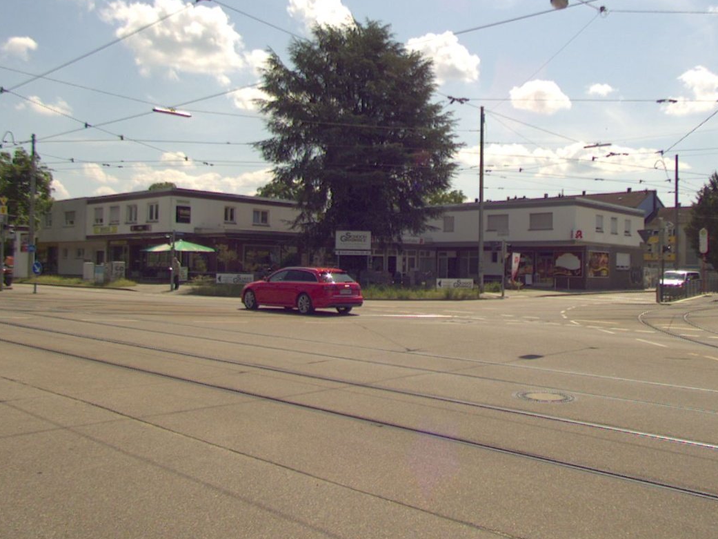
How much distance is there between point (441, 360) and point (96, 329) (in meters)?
9.03

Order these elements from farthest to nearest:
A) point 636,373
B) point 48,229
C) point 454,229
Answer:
point 48,229 → point 454,229 → point 636,373

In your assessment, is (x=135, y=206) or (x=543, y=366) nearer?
(x=543, y=366)

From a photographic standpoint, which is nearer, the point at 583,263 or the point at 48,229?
the point at 583,263

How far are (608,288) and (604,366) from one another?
48.9 meters

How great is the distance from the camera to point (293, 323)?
61.7ft

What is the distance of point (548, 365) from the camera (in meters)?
11.0

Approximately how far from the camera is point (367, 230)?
4788 cm

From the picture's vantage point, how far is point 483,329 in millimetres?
17366

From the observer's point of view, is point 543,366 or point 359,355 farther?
point 359,355

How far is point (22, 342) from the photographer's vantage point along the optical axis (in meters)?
13.6

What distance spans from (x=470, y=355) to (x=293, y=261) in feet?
129

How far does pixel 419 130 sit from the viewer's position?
43.8m

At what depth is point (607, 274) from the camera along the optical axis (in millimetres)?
56903

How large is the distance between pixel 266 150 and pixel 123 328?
31.3m

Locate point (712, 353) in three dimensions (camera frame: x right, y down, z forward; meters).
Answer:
(6.80, 1.57, 12.96)

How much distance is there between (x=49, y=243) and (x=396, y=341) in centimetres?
6061

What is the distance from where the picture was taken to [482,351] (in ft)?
41.7

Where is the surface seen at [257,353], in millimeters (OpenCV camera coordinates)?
(-1771, 1423, 12328)

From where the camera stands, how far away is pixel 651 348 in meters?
13.2

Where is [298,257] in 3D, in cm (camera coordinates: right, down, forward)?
(-480, -98, 5619)

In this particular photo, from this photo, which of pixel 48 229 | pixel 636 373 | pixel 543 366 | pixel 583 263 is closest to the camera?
pixel 636 373

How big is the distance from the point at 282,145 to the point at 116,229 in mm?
19618
